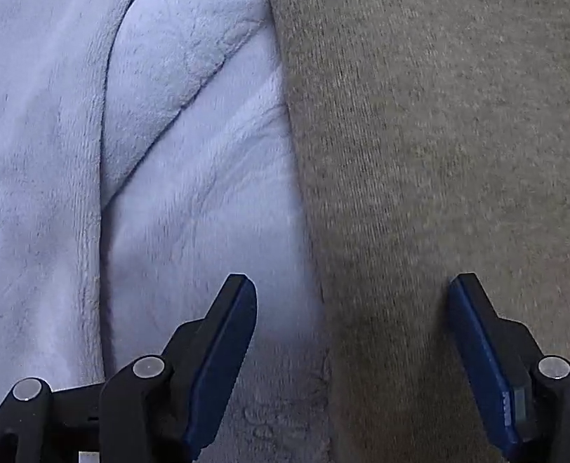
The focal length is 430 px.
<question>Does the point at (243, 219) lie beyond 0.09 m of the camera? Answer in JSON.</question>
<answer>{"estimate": true}</answer>
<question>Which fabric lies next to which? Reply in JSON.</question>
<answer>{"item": "brownish knit fabric", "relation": "next to", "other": "pale lavender fuzzy fabric"}</answer>
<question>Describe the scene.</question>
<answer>Two soft fabrics fill the view: a pale lavender, fuzzy one with folds on the left and a smooth brownish-grey knit on the right. The dark fingers of a gripper reach in from the bottom of the picture.</answer>
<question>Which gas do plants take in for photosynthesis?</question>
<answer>Carbon dioxide</answer>
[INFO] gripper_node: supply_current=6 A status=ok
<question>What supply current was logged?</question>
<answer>6 A</answer>
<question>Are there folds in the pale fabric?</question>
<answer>Yes, the pale fabric has visible folds.</answer>
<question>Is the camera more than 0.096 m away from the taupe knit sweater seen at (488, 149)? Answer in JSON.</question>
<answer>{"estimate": true}</answer>
